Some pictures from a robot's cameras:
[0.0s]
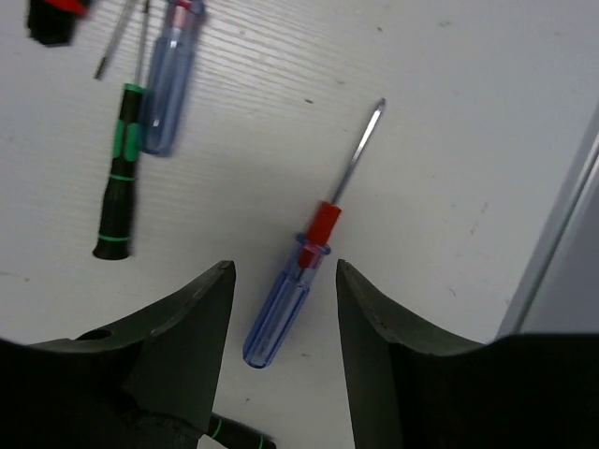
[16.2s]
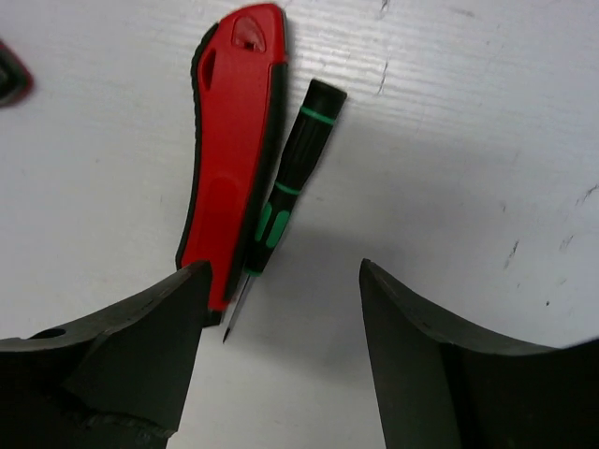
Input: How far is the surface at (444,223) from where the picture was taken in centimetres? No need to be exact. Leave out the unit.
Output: 18
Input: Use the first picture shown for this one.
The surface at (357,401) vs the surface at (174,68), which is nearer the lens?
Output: surface at (357,401)
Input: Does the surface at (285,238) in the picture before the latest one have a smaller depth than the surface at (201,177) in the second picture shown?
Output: No
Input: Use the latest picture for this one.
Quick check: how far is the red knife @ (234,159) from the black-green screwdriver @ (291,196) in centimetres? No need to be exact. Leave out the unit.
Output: 3
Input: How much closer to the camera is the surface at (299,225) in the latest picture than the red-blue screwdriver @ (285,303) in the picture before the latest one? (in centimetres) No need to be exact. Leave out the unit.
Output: 5
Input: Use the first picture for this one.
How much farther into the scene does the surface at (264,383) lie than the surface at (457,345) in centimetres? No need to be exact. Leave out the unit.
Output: 20
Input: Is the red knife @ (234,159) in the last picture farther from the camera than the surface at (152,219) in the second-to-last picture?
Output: No
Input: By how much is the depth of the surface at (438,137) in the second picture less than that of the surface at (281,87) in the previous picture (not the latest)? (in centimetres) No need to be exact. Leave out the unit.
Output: 5
